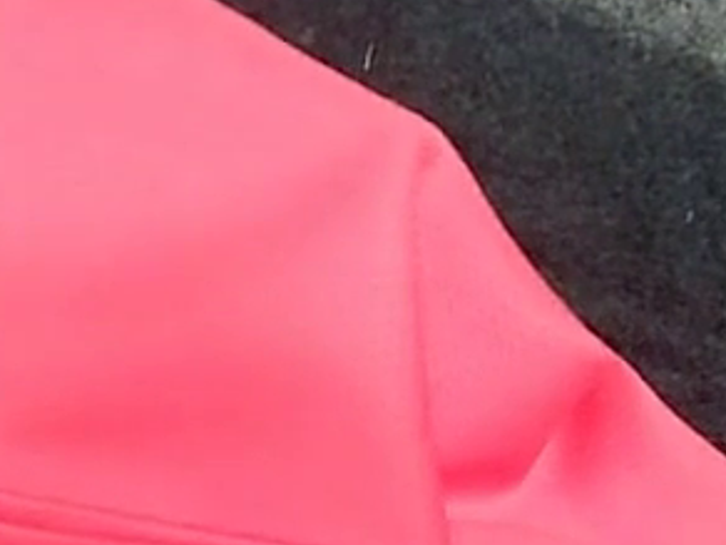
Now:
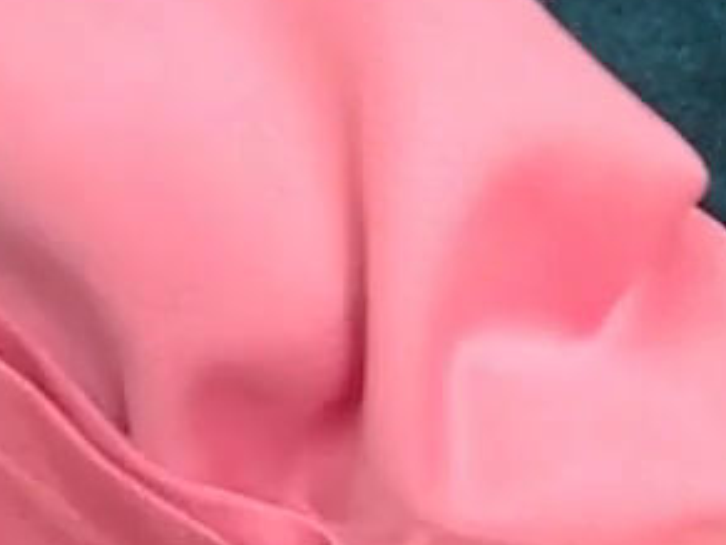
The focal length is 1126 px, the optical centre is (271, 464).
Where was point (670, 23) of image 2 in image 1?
[582, 184]
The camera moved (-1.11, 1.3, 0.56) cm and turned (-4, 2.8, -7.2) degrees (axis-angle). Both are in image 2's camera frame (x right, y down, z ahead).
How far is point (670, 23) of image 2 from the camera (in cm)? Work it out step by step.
In image 1: (582, 184)
Lens distortion: small
Without the rotation = (582, 184) rotated by (4, -2.8, 7.2) degrees = (566, 142)
Shift in y = 142 - 23 = 119 px
Pixels from centre = 142 - 464 = -322 px
Depth = (focal length * move down - pixels from centre * move ahead) / shift = (1126 * 1.3 - (-322) * 0.56) / 119 = (1463.8 - (-180.32)) / 119 = 1644.12 / 119 = 13.8 cm
